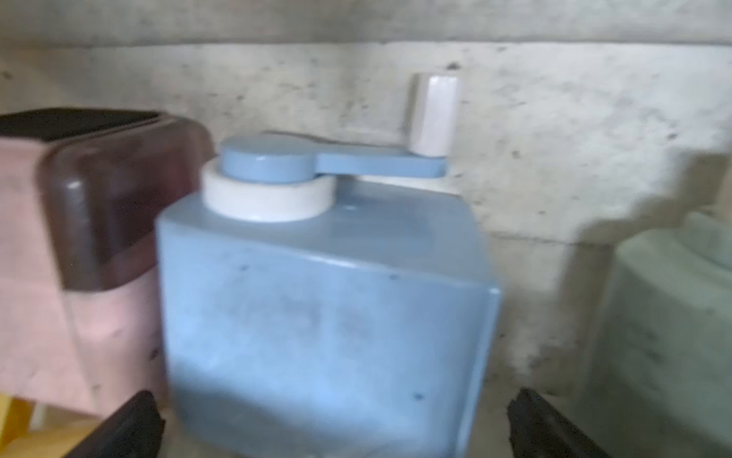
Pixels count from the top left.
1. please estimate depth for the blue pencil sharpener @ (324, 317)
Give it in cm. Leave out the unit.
8.1
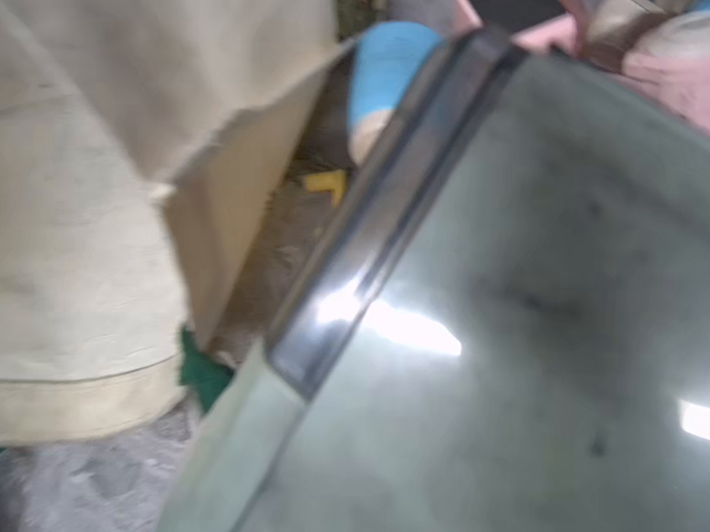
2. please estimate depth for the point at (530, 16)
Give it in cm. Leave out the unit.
22.4
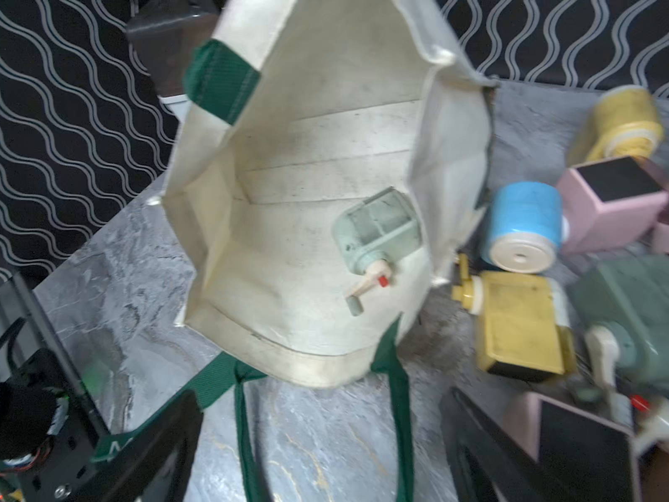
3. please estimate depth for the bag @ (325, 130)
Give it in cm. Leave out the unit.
34.0
